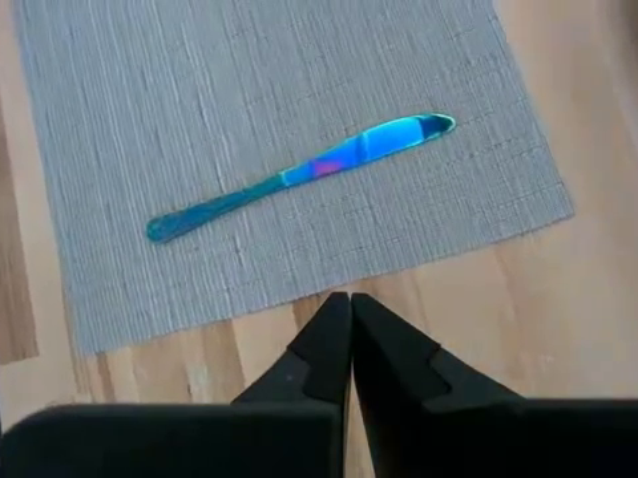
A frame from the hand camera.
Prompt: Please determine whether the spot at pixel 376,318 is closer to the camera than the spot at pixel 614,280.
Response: yes

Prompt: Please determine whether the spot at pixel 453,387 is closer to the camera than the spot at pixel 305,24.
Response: yes

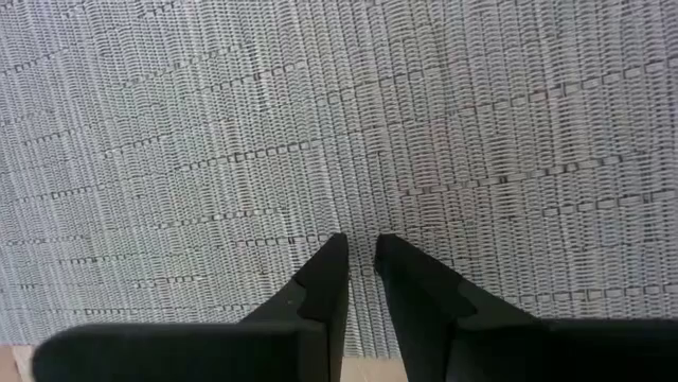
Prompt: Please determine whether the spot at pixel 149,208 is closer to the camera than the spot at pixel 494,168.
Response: no

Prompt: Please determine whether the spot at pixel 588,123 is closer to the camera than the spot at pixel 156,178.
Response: yes

